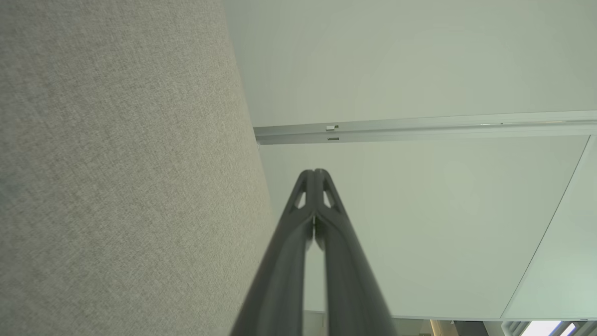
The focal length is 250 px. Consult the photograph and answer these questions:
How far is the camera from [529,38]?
19.79 inches

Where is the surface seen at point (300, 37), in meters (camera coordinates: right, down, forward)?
(0.006, -0.316, 0.585)

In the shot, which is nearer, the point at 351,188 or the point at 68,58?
the point at 68,58

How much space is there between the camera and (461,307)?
41.11 inches

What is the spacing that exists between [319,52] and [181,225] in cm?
52.8

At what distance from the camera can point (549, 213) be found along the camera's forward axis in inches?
29.06

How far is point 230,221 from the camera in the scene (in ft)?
1.010

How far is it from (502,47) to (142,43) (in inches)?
27.55

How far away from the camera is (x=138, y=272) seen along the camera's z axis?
173 millimetres

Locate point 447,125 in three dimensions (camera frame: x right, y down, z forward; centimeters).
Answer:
(40.4, -11.4, 64.3)

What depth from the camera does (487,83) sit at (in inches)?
22.33

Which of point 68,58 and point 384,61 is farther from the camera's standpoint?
point 384,61

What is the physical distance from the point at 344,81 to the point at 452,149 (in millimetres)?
369

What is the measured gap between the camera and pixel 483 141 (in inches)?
25.65

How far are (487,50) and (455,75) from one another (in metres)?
0.082

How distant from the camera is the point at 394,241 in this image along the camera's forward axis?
35.53 inches

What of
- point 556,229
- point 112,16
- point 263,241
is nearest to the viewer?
point 112,16

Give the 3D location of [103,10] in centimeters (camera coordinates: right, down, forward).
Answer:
(-12.4, -10.0, 14.9)

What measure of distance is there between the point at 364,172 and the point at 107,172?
0.698 m

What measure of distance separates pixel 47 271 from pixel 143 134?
0.098 meters

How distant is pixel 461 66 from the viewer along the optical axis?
55.8 centimetres

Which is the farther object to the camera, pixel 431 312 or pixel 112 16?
pixel 431 312

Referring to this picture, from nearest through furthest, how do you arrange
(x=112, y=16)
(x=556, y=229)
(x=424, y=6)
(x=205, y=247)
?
(x=112, y=16), (x=205, y=247), (x=424, y=6), (x=556, y=229)
